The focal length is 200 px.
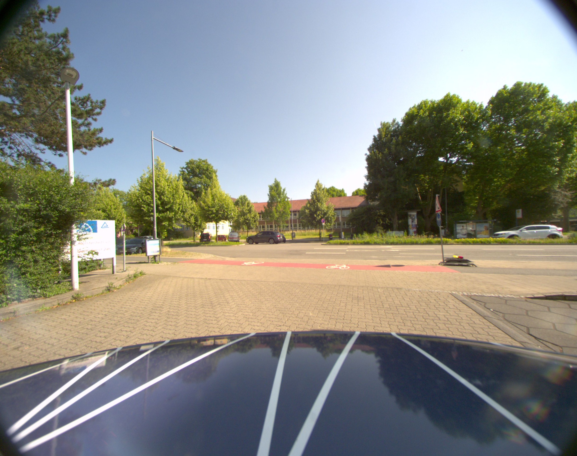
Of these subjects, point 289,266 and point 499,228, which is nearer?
point 289,266

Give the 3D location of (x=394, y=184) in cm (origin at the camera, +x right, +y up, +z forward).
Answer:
(1579, 692, 3064)

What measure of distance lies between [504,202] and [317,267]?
36541 mm

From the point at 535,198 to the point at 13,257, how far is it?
4816 centimetres

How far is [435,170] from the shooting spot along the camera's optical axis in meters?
30.0

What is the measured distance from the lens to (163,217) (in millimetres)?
17315

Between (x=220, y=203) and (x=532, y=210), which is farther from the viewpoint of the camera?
(x=532, y=210)

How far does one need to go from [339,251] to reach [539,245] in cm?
1560

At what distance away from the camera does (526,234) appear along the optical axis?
60.3 ft

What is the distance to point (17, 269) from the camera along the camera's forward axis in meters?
4.25

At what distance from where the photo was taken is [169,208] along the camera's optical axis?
17887mm

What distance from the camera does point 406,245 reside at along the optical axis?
18.8 m

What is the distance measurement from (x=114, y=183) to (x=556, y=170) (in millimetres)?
44486

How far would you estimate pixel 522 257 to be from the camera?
36.6 feet

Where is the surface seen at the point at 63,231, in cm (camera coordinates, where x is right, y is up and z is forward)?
(-549, -3, 492)

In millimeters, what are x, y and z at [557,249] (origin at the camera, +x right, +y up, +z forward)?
(18363, -1297, 13877)

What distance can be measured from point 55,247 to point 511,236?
97.4 ft

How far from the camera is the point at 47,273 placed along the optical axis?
15.5ft

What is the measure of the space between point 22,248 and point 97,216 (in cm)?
182

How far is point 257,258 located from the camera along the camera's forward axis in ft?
46.3

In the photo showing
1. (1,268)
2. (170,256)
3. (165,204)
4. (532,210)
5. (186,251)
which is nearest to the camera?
(1,268)

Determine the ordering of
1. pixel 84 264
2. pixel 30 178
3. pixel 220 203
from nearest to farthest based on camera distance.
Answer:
pixel 30 178, pixel 84 264, pixel 220 203
